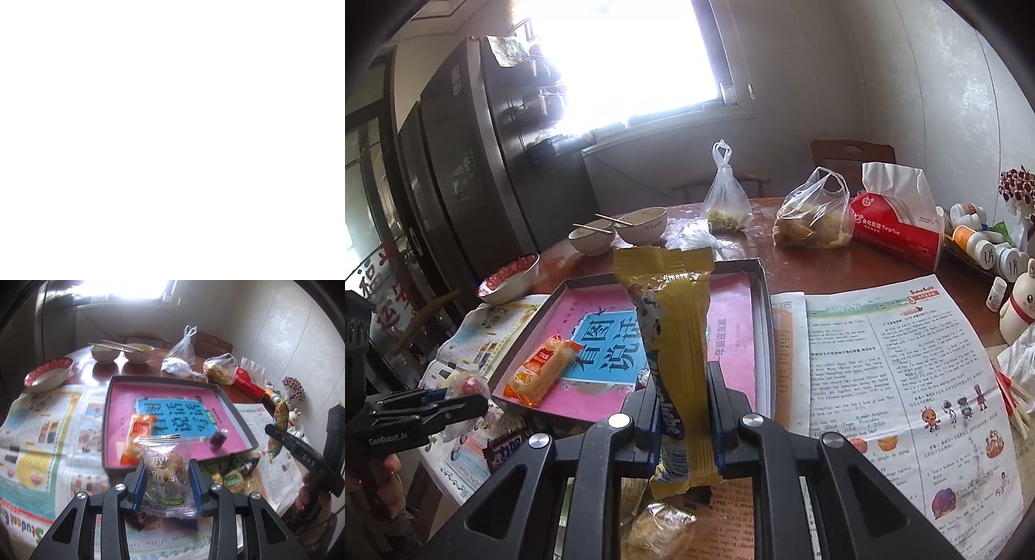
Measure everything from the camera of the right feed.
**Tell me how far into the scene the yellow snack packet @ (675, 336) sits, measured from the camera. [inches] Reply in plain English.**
From where the picture was taken, the yellow snack packet @ (675, 336) is about 3.5 in away.

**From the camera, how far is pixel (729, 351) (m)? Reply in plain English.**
From where the picture was taken, pixel (729, 351) is about 0.250 m away.

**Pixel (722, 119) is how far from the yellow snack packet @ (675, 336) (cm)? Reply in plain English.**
The Euclidean distance from the yellow snack packet @ (675, 336) to pixel (722, 119) measures 130.4 cm.

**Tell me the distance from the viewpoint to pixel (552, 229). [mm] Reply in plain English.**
The distance between the lens and pixel (552, 229) is 1025 mm.

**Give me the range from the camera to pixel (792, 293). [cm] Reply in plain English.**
Pixel (792, 293) lies at roughly 30.8 cm from the camera.

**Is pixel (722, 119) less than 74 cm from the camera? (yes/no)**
no

